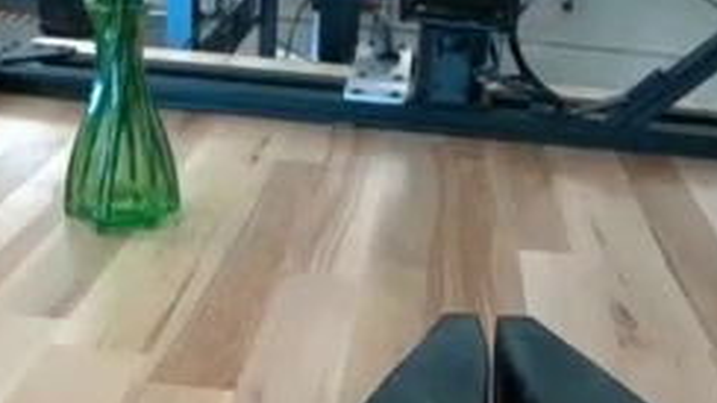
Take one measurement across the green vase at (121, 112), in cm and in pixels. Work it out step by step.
Real size ≈ 13.0 cm
Opposite edges: (121, 10), (121, 230)
Apparent size = 230 - 10 = 220 px
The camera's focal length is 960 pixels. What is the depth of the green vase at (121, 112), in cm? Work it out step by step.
Distance = focal length · real size / apparent size = 960 · 13.0 / 220 = 56.7 cm
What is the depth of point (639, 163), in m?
0.753
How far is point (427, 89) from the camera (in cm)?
77.0
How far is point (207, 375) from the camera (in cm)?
43.2
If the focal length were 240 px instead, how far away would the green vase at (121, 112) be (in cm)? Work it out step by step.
Distance = focal length · real size / apparent size = 240 · 13.0 / 220 = 14.2 cm
